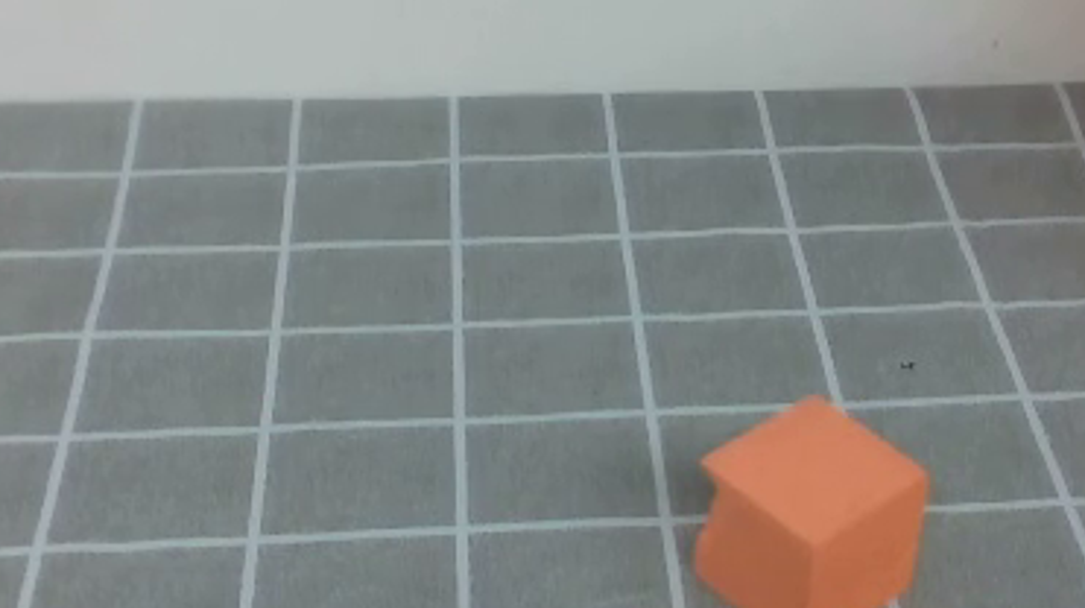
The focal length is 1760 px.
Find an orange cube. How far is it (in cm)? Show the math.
Position in the image: (817, 513)
Endpoints: (722, 447), (896, 595)
Apparent span = √((896 - 722)² + (595 - 447)²) = 228 px
Physical span ≈ 5.4 cm
Distance from the camera = focal length · physical span / apparent span = 1760 · 5.4 / 228 = 41.7 cm
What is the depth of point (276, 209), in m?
0.535
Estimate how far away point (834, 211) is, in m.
0.538
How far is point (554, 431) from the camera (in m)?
0.458
